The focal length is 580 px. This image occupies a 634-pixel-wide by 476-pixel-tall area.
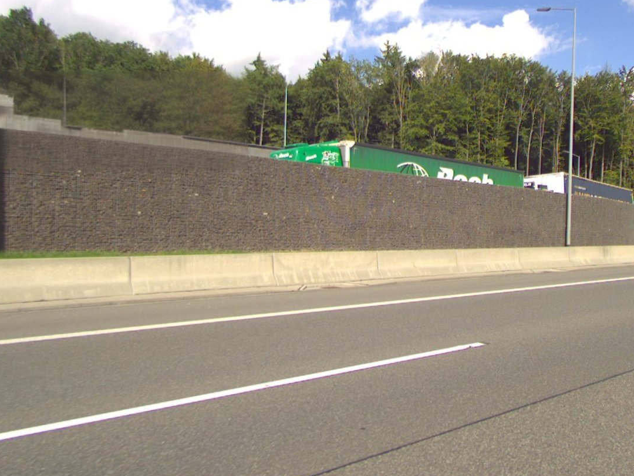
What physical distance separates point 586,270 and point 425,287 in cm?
941

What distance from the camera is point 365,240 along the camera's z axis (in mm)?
21291

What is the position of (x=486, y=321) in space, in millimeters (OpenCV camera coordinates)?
(2704, 1276, 9090)

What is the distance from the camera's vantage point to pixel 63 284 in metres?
11.7

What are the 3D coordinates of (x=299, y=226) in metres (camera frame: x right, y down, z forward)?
(-0.54, -0.36, 19.58)

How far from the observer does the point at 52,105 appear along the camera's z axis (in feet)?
59.1

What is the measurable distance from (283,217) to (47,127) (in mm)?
7522

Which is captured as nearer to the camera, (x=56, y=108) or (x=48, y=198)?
(x=48, y=198)

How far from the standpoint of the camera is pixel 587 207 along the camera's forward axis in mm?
30711

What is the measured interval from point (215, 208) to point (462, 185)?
11.4 metres

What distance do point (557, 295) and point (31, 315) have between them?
10425 millimetres

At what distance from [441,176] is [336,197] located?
5.59m

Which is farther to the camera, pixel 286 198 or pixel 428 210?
pixel 428 210

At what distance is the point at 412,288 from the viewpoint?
14.2m

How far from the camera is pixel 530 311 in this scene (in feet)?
33.7

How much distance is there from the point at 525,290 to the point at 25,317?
10597mm

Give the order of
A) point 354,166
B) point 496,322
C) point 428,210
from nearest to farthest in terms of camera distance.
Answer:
point 496,322, point 428,210, point 354,166

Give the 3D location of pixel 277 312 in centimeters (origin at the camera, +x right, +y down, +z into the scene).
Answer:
(-66, 125, 1028)

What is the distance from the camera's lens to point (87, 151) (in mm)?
15509

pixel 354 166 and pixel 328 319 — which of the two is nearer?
pixel 328 319

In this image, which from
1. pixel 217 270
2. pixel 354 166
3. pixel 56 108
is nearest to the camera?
pixel 217 270

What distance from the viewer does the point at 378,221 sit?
71.0 feet

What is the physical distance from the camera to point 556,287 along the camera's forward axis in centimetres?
1461
